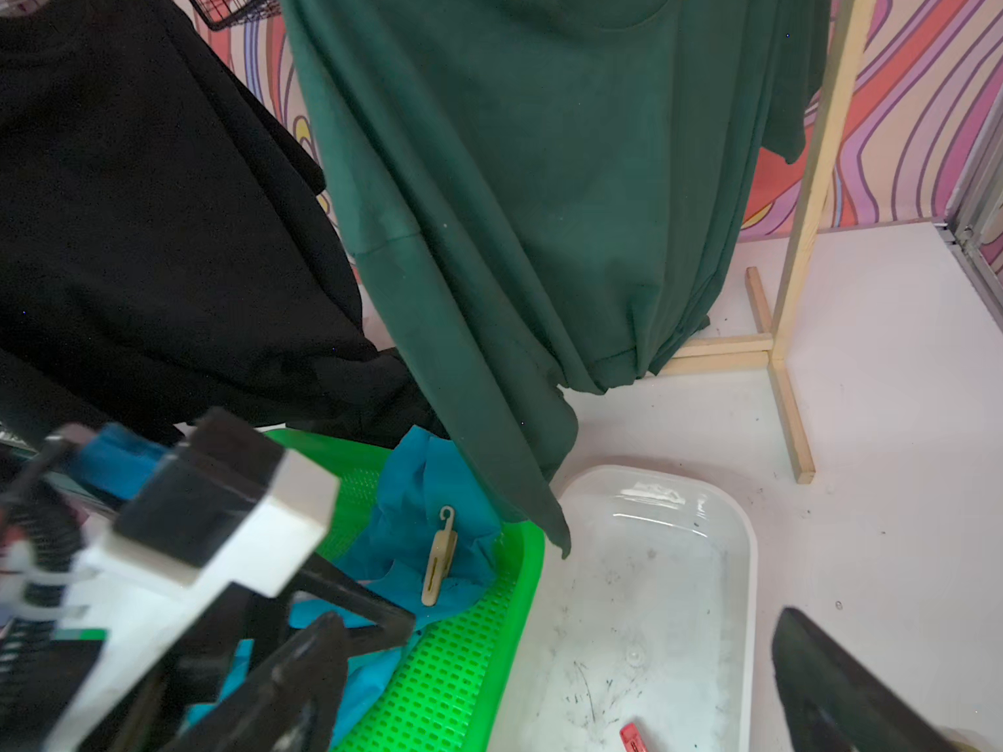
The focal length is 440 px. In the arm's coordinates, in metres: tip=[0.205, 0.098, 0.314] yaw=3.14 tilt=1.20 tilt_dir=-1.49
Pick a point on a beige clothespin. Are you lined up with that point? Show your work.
Beige clothespin: pixel (438, 556)
Going straight down, the gripper lands at: (649, 750)
Offset right in the image ≈ -0.162 m
Offset up in the image ≈ 0.122 m
Image right, in the arm's axes = (cos(yaw), sin(yaw)) = (cos(3.14), sin(3.14)) = (-1.000, 0.002)
Image up, in the arm's axes = (-sin(yaw), cos(yaw)) = (-0.002, -1.000)
Move = offset right · image right + offset up · image up = -0.162 · (-1.000, 0.002) + 0.122 · (-0.002, -1.000) = (0.162, -0.122) m
Goal = tip + move = (0.205, 0.098) + (0.162, -0.122) = (0.367, -0.024) m
Length of the move = √(0.162² + (-0.122)²) = 0.203 m
Lined up (within 0.02 m)? 0.203 ≥ 0.02, so no
